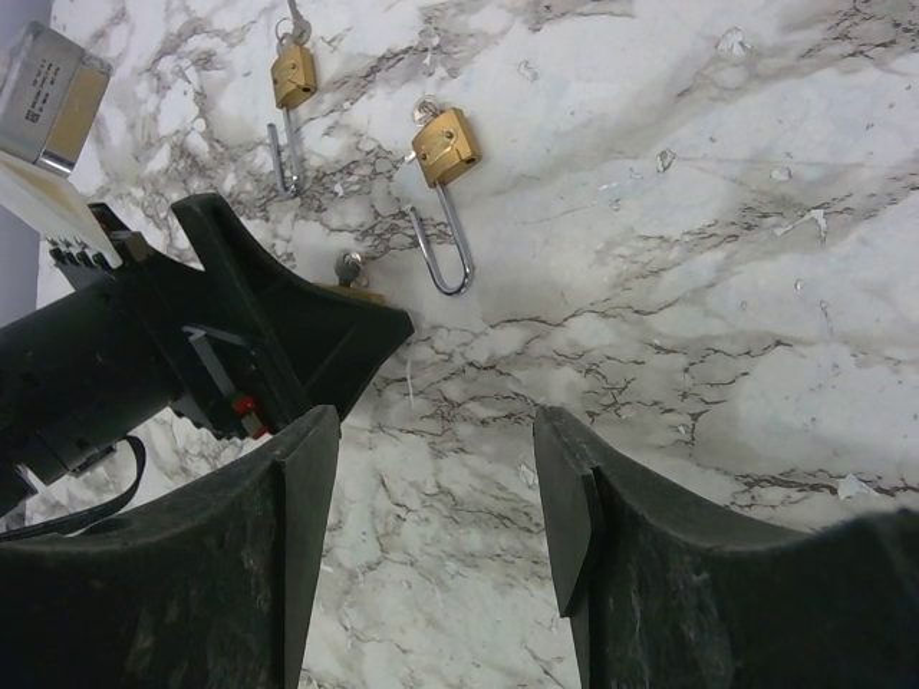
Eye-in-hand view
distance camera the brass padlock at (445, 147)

approx. 10.4 inches

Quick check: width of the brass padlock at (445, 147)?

approx. 1.1 inches

